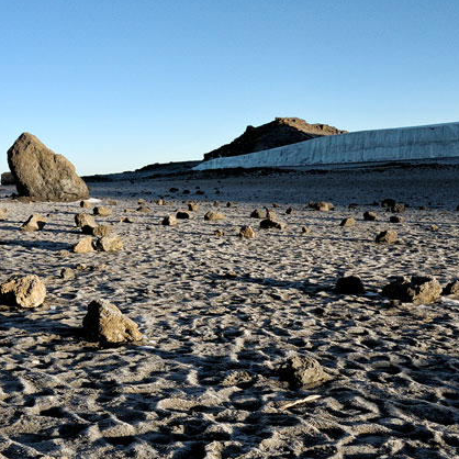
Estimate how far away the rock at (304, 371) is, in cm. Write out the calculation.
Endpoints: (278, 375), (330, 375)
Actual size ~ 37.6 cm
Size in the image = 330 - 278 = 52 px
Focal length ~ 580 px
Depth = focal length * actual size / size in the image = 580 * 37.6 / 52 = 419.4 cm
